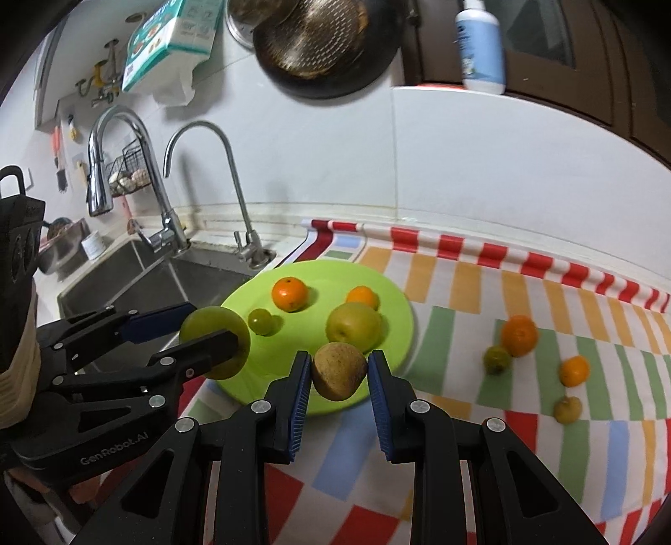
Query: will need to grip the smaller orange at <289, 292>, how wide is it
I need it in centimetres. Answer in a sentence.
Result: Measured across, the smaller orange at <289, 292> comes to 4.2 centimeters.
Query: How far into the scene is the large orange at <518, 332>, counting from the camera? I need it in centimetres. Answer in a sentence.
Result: The camera's distance to the large orange at <518, 332> comes out to 20.2 centimeters.
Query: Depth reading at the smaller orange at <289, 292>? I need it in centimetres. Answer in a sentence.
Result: In camera coordinates, the smaller orange at <289, 292> has a depth of 28.3 centimeters.
